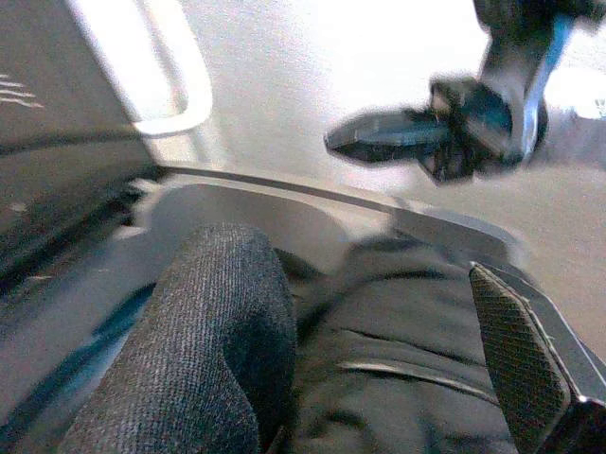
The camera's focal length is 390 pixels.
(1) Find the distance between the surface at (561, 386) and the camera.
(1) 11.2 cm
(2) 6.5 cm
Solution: 2
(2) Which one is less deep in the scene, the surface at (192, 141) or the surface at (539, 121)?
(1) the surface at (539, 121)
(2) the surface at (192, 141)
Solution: 1
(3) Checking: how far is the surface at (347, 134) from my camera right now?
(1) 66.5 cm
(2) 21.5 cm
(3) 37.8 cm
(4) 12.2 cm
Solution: 2
